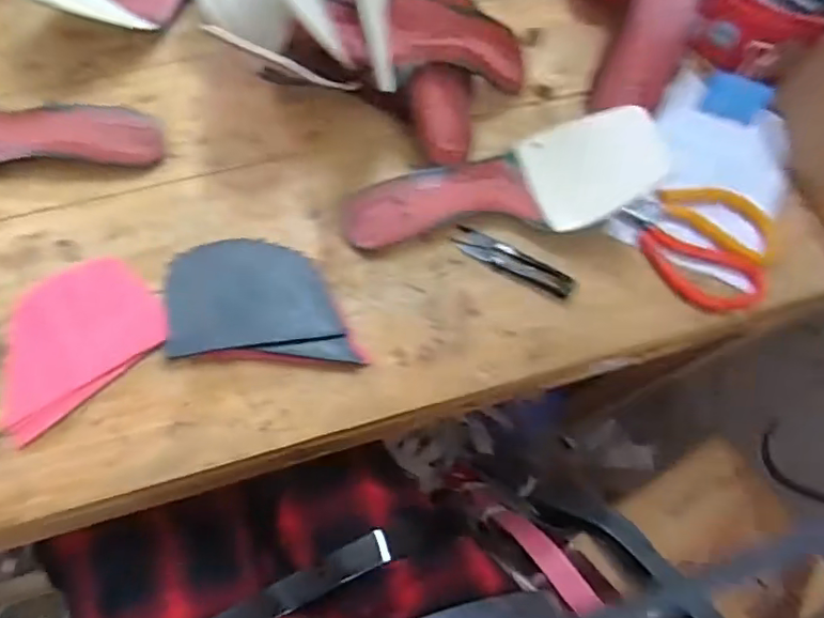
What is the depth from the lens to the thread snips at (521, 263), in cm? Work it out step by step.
Edges: (454, 233), (572, 293)
Real span across the view ≈ 11.0 cm
Span in the image = sqrt((572 - 454)^2 + (293 - 233)^2) = 132 px
Focal length ≈ 600 px
Distance = focal length * real span / span in the image = 600 * 11.0 / 132 = 50.0 cm
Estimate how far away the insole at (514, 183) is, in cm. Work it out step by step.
Edges: (352, 246), (665, 144)
Real span across the view ≈ 26.1 cm
Span in the image = sqrt((665 - 352)^2 + (246 - 144)^2) = 329 px
Distance = focal length * real span / span in the image = 600 * 26.1 / 329 = 47.6 cm
